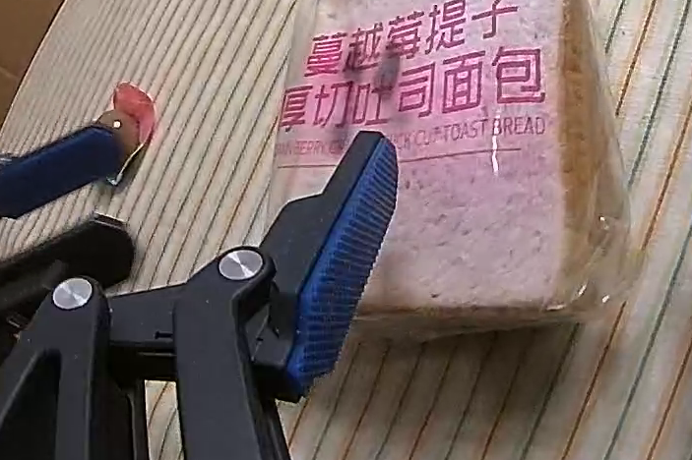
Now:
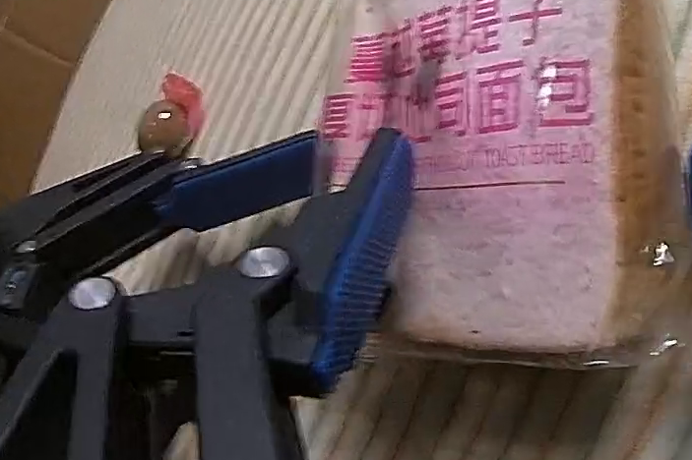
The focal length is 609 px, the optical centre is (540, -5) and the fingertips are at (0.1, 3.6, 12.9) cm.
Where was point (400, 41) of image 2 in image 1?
[362, 41]
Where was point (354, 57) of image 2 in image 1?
[313, 54]
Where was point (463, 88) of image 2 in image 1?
[429, 77]
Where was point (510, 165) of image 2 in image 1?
[469, 141]
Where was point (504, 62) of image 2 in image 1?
[468, 53]
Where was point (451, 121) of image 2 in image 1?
[415, 104]
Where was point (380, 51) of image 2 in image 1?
[339, 48]
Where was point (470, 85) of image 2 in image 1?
[436, 73]
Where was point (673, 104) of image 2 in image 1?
[606, 99]
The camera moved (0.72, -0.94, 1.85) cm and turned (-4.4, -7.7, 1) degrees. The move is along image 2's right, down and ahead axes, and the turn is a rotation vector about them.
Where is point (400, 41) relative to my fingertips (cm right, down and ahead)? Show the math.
Same point in image 1: (362, 41)
Lens distortion: small
Corrected for the turn = (362, 41) rotated by (4.4, 7.7, -1) degrees = (449, -4)
Parallax in x = 449 − 400 = 49 px
Pixels from centre = 449 − 540 = -91 px
Depth = (focal length × move right − pixels from centre × move ahead) ÷ parallax = (609 × 0.72 − (-91) × 1.85) ÷ 49 = (438.48 − (-168.35)) ÷ 49 = 606.83 ÷ 49 = 12.4 cm
Right of the camera = (x − centre x) × depth ÷ focal length = (400 − 540) × 12.4 ÷ 609 = -2.9 cm
Down from the camera = (y − centre y) × depth ÷ focal length = (41 − (-5)) × 12.4 ÷ 609 = 0.9 cm
Offset = (right, down, depth) − fingertips = (-2.9, 0.9, 12.4) − (0.1, 3.6, 12.9) = (-3.0, -2.7, -0.5) cm
Would the fingertips close on that exact spot? no
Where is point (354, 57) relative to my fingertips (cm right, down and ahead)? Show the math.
Same point in image 1: (313, 54)
Lens distortion: too large to triangulate
Depth by eye ≈ 13.5 cm
Right of the camera ≈ -4.3 cm
Down from the camera ≈ 1.4 cm
Offset = (right, down, depth) − fingertips = (-4.3, 1.4, 13.5) − (0.1, 3.6, 12.9) = (-4.4, -2.2, 0.6) cm
Would the fingertips close on that exact spot? no
